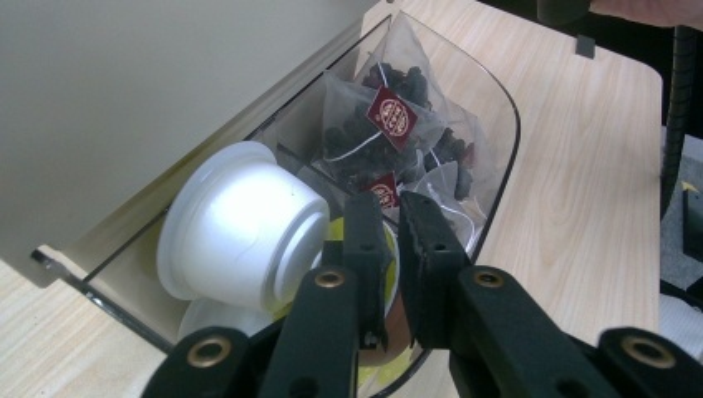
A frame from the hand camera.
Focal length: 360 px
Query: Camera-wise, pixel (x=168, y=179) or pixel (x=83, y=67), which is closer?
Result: Pixel (x=83, y=67)
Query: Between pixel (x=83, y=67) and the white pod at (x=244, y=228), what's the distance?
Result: 4.8 centimetres
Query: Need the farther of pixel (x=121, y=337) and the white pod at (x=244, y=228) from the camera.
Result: Pixel (x=121, y=337)
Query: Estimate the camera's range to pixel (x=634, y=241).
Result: 26.1 centimetres
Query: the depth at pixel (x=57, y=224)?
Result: 7.1 centimetres
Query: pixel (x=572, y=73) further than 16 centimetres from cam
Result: Yep
